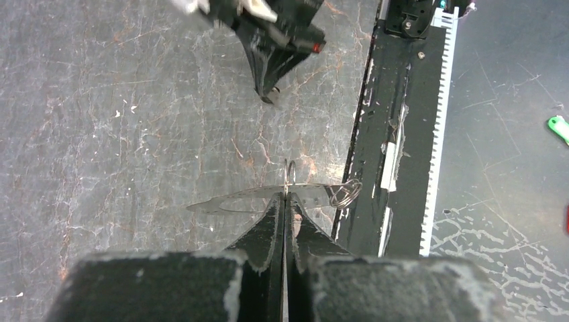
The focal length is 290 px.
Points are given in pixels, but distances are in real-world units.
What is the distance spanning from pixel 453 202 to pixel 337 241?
0.564ft

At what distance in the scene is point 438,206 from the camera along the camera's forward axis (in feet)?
1.319

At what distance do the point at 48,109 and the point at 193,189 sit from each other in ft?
0.849

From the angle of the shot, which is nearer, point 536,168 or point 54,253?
point 54,253

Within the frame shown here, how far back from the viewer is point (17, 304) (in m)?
0.369

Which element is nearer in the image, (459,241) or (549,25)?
(459,241)

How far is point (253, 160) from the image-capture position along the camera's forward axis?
0.418m

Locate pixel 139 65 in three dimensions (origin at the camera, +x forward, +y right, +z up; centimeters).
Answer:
(45.3, -23.5, 15.2)

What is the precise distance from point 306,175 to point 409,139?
0.528 feet

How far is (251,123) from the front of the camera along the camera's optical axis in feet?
1.416

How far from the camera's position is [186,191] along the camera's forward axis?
40.6cm

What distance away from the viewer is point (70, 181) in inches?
16.06

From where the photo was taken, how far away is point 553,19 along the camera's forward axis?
0.480m

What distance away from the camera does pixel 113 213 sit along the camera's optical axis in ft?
1.305

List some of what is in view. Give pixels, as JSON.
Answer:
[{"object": "keyring", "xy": [258, 198]}, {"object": "small wire coil", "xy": [345, 193]}]

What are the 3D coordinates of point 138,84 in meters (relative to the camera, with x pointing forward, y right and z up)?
(0.445, -0.232, 0.119)

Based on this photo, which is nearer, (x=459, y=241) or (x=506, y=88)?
(x=459, y=241)

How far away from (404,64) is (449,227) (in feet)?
0.841
